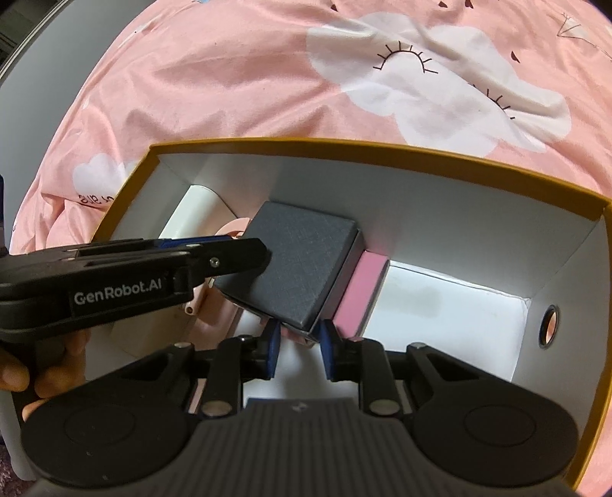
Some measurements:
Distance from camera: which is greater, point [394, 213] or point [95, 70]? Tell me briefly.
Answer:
My answer is point [95, 70].
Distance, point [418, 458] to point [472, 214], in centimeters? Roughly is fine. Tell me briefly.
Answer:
Close to 11 cm.
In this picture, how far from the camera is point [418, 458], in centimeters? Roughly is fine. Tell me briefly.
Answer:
About 4 cm.
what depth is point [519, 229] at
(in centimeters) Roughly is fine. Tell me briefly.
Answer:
10 cm from the camera.
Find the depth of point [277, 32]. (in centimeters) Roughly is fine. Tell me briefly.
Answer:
Estimated at 18 cm.
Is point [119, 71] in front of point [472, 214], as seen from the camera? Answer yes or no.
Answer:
No.
